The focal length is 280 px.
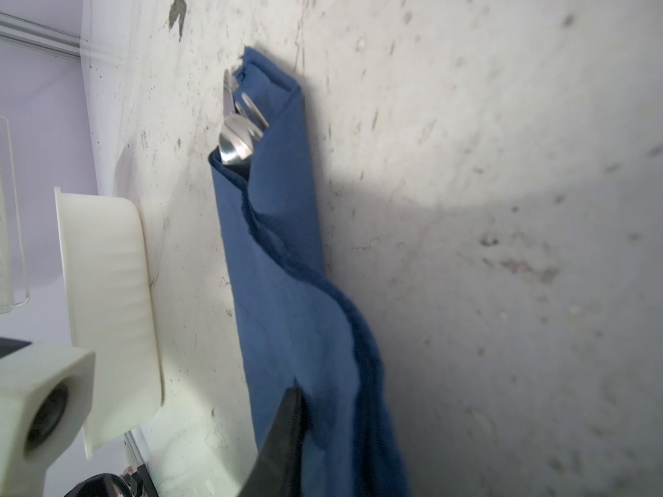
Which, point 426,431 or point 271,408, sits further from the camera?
point 271,408

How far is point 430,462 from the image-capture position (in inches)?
3.10

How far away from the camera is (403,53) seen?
0.069 m

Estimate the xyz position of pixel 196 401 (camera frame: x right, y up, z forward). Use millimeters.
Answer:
(-105, -110, 211)

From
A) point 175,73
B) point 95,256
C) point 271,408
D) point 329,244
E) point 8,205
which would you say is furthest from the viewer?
point 8,205

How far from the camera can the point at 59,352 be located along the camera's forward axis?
91 mm

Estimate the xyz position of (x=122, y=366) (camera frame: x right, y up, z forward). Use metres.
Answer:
(-0.195, -0.102, 0.249)

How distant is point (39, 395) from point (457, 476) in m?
0.116

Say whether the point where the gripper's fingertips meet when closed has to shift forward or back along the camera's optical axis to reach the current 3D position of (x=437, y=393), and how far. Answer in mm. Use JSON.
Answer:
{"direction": "back", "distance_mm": 20}

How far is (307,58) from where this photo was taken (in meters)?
0.091

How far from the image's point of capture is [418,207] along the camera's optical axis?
0.071 m

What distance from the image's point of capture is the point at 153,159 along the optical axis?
0.757 ft

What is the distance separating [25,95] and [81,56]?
0.126 m

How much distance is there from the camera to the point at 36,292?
488 millimetres

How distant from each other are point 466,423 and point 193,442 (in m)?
0.243

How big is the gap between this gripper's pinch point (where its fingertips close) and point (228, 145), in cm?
8.8

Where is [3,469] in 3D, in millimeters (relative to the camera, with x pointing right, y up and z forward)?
(-87, -55, 70)

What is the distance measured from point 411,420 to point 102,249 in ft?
0.947

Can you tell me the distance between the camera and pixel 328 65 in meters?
0.085

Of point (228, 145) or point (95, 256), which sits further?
point (95, 256)

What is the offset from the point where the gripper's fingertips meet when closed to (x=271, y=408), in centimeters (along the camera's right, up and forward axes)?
(-1.7, -1.4, 1.9)

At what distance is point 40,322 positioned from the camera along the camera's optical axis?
0.489 metres

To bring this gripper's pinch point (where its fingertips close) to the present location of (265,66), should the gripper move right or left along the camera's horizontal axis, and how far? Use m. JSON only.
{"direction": "left", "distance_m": 0.017}

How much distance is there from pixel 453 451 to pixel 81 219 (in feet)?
1.017

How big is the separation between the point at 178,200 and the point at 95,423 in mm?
200

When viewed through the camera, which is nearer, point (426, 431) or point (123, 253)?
point (426, 431)

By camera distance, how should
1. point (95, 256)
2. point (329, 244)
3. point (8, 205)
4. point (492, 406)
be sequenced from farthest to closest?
point (8, 205) → point (95, 256) → point (329, 244) → point (492, 406)
